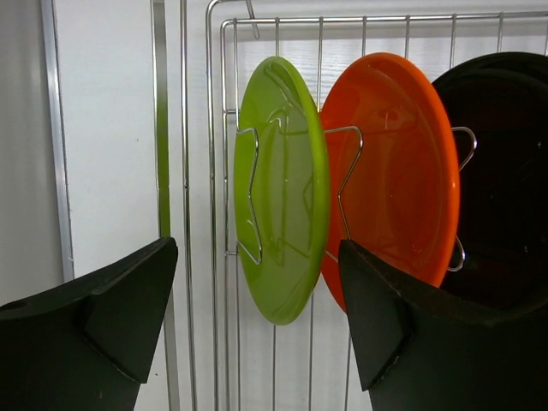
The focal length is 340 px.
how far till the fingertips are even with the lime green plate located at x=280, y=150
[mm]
49 mm
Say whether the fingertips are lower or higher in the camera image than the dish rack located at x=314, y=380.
higher
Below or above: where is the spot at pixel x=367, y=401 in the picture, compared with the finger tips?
below
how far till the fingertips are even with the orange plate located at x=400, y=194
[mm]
28 mm
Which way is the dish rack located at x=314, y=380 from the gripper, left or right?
right
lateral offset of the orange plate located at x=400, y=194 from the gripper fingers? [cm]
7.0 cm right
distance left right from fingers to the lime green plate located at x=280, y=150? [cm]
1.1 cm right
